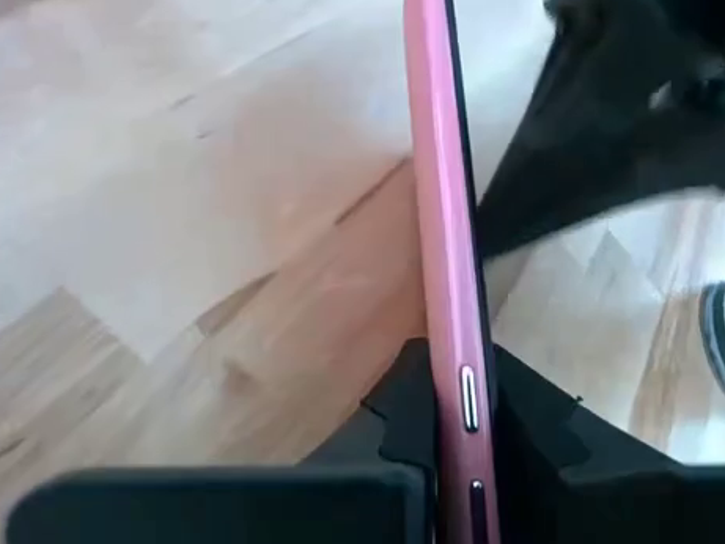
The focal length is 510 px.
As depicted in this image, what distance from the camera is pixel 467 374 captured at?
0.074 m

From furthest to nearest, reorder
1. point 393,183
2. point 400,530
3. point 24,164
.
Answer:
1. point 393,183
2. point 24,164
3. point 400,530

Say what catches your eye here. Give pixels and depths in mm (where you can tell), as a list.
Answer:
- pink-backed phone [439,214]
- buttons [469,392]: 73 mm

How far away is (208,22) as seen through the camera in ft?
0.395

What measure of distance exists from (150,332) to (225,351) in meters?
0.013

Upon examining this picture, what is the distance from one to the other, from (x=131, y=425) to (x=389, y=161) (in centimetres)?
8.2

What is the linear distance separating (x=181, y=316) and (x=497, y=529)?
6.3 centimetres

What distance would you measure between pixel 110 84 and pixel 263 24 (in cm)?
3.8

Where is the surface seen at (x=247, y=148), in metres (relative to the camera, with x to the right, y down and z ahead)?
(-0.024, -0.026, 0.112)

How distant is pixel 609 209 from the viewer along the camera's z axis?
0.136m

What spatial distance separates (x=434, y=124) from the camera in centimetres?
7.7

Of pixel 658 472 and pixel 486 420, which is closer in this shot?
pixel 658 472

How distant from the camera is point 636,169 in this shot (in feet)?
0.422

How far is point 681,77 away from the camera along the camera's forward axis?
11.8cm

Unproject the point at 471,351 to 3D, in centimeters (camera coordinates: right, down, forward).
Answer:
(1.6, 1.2, 7.4)

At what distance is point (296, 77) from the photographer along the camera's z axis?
124mm

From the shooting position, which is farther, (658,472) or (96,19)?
(96,19)

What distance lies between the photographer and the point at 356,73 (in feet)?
0.436
